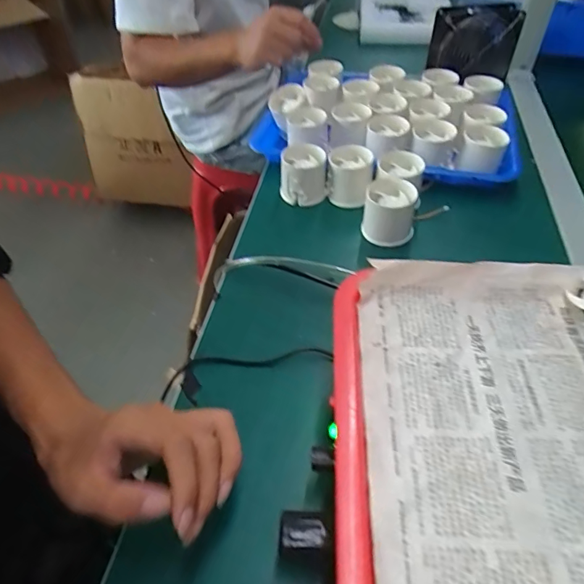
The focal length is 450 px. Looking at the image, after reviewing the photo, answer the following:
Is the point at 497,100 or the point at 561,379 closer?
the point at 561,379

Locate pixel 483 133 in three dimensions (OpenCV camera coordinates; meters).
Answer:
(0.235, -0.195, 0.551)

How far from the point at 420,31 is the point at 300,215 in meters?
0.531

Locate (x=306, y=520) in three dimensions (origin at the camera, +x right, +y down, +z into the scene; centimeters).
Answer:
(0.9, 13.5, 26.5)

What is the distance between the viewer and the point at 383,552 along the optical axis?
212mm

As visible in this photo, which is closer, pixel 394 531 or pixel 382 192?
pixel 394 531

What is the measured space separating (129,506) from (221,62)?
2.469ft

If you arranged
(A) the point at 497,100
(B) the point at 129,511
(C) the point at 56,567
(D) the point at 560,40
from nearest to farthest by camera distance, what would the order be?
1. (B) the point at 129,511
2. (C) the point at 56,567
3. (A) the point at 497,100
4. (D) the point at 560,40

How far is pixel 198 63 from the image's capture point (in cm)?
80.2

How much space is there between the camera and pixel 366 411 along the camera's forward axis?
0.262 m

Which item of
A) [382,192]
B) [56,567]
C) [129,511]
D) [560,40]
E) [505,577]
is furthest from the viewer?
[560,40]

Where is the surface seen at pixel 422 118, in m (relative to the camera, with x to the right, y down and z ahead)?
(0.174, -0.231, 0.596)

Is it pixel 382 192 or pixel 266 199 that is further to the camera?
pixel 266 199

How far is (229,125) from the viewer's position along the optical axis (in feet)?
3.346

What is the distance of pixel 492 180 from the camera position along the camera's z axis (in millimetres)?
536

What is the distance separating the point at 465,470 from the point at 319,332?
0.600 feet

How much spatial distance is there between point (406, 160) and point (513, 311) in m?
0.264

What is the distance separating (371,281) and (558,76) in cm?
84.8

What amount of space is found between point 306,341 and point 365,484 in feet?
0.568

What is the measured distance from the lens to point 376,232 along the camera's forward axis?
49.5 centimetres

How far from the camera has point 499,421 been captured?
0.256 metres

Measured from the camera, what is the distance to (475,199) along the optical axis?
0.543m

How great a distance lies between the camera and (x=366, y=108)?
591 millimetres
